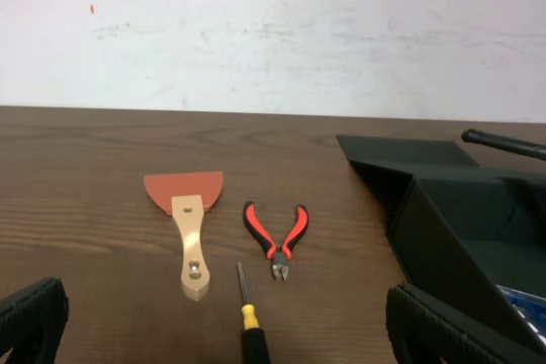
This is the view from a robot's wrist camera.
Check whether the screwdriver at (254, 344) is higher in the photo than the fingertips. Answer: no
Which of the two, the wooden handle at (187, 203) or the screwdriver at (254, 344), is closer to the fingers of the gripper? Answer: the screwdriver
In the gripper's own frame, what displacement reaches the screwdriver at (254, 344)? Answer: right: 1.9 cm, down: 13.9 cm, forward: 9.2 cm
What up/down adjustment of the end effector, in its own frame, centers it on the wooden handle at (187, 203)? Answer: down: 11.0 cm
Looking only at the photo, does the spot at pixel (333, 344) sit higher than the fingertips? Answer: no
